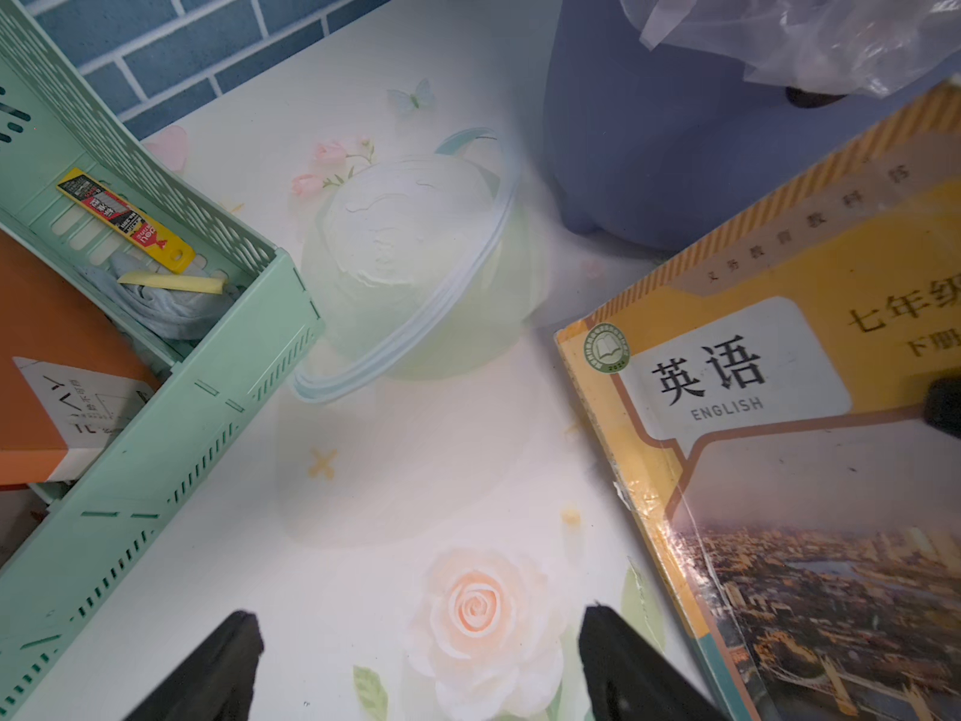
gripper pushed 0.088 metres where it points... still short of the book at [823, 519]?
No.
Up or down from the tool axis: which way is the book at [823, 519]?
Down.
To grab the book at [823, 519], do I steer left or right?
Right.
